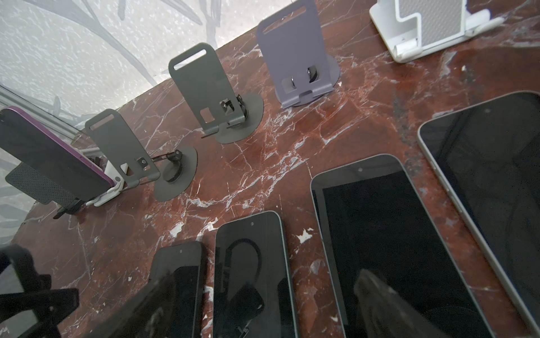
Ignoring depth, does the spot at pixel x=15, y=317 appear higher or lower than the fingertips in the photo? Lower.
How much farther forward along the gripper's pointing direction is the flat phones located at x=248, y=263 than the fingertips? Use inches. Roughly 2 in.
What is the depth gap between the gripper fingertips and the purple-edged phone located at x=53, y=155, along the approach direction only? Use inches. Roughly 8 in.
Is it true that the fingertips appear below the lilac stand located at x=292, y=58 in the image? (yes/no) Yes.
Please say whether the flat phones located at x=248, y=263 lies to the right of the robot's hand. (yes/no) No.
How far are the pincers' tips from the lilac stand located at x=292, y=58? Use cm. Roughly 19 cm.
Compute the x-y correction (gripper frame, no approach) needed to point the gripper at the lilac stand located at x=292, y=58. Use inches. 1 in right / 4 in up.
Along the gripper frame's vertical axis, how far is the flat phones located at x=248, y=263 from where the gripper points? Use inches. 2 in down.
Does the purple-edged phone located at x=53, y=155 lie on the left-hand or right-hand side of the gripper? Left.
